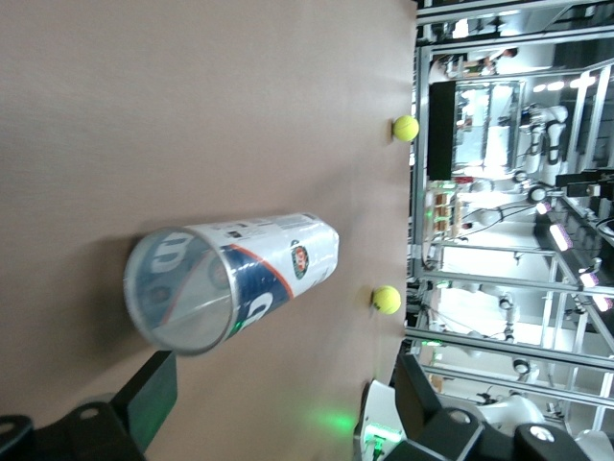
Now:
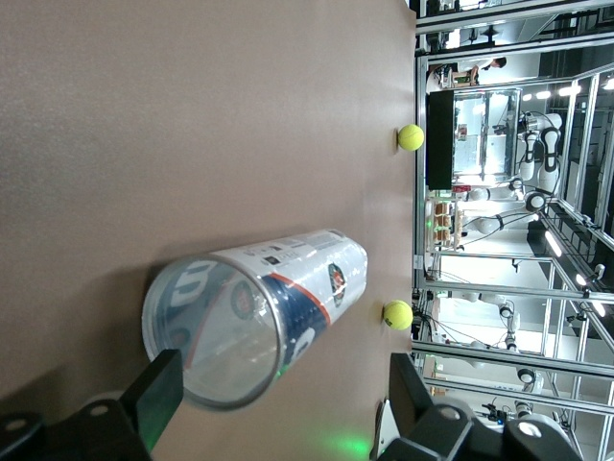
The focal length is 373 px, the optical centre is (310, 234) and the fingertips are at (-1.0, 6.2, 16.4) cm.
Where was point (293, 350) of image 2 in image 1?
[248, 311]
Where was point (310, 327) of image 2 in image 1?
[266, 294]
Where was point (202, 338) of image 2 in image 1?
[181, 299]
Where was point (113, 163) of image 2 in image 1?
[101, 150]
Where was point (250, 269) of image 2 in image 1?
[213, 240]
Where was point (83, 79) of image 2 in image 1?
[75, 80]
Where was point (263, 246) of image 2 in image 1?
[231, 223]
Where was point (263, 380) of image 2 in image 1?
[221, 334]
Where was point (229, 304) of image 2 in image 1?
[207, 275]
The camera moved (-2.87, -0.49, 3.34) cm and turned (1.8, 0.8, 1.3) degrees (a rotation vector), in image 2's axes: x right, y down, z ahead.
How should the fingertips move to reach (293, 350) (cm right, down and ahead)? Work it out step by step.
Same point in image 1: (248, 311)
Lens distortion: small
Corrected for the turn = (248, 311) rotated by (-1.8, -0.8, -1.3) degrees = (244, 325)
Disparity in x = 244 - 293 = -49 px
Pixels from centre = 244 - 310 = -66 px
Depth = (focal length * move right - pixels from centre * move ahead) / disparity = (373 * (-2.87) - (-66) * 3.34) / (-49) = (-1070.51 - (-220.44)) / (-49) = -850.07 / (-49) = 17.3 cm
Right of the camera = (x - centre x) * depth / focal length = (293 - 310) * 17.3 / 373 = -0.8 cm
Down from the camera = (y - centre y) * depth / focal length = (350 - 234) * 17.3 / 373 = 5.4 cm
Offset = (right, down, depth) - fingertips = (-0.8, 5.4, 17.3) - (-1.0, 6.2, 16.4) = (0.2, -0.8, 0.9) cm
Between the fingers? maybe
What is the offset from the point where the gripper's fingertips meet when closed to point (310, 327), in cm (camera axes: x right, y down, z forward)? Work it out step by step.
Same point in image 1: (266, 294)
Lens distortion: small
Corrected for the turn = (266, 294) rotated by (-1.8, -0.8, -1.3) degrees = (262, 307)
Disparity in x = 262 - 310 = -48 px
Pixels from centre = 262 - 310 = -48 px
Depth = (focal length * move right - pixels from centre * move ahead) / disparity = (373 * (-2.87) - (-48) * 3.34) / (-48) = (-1070.51 - (-160.32)) / (-48) = -910.19 / (-48) = 19.0 cm
Right of the camera = (x - centre x) * depth / focal length = (310 - 310) * 19.0 / 373 = 0.0 cm
Down from the camera = (y - centre y) * depth / focal length = (327 - 234) * 19.0 / 373 = 4.7 cm
Offset = (right, down, depth) - fingertips = (0.0, 4.7, 19.0) - (-1.0, 6.2, 16.4) = (1.0, -1.5, 2.6) cm
Between the fingers? no
